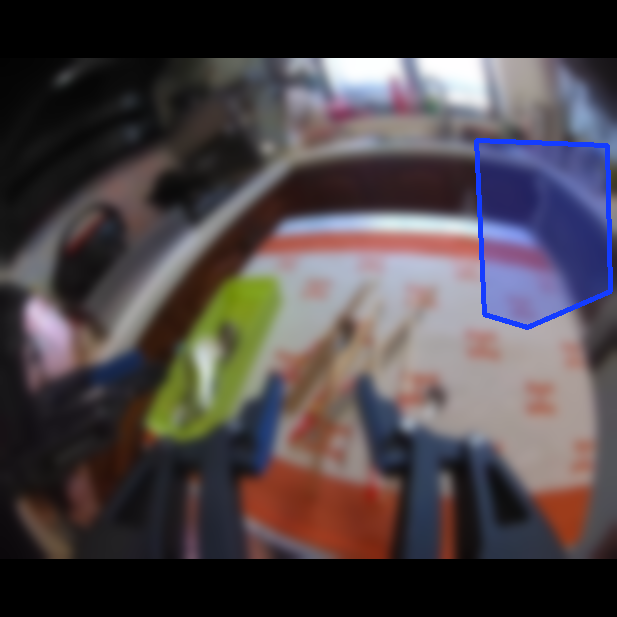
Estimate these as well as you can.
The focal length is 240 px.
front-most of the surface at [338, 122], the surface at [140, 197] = The surface at [140, 197].
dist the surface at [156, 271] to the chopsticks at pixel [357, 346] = 484 mm.
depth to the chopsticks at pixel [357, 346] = 312 mm.
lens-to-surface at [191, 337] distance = 348 mm.
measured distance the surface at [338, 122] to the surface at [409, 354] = 1449 mm.
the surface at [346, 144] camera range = 892 mm.
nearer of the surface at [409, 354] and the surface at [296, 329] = The surface at [409, 354].
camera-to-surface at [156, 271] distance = 454 mm.
